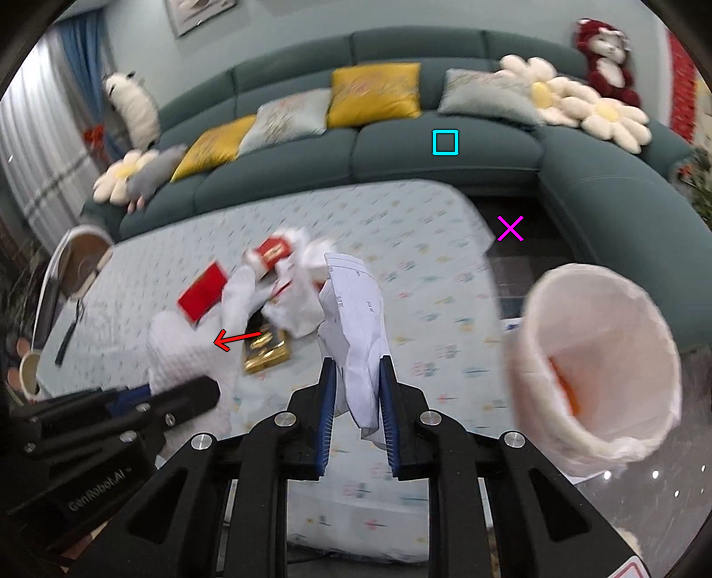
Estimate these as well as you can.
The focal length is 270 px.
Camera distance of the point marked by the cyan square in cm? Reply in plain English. The point marked by the cyan square has a depth from the camera of 79.3 cm.
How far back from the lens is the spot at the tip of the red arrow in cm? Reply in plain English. Relative to the camera, the spot at the tip of the red arrow sits at a depth of 12.9 cm.
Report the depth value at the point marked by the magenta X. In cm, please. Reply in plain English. Seen from the camera, the point marked by the magenta X lies at a depth of 101.8 cm.
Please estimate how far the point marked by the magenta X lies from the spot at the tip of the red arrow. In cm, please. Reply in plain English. As the crow flies, the point marked by the magenta X to the spot at the tip of the red arrow is 118.7 cm.
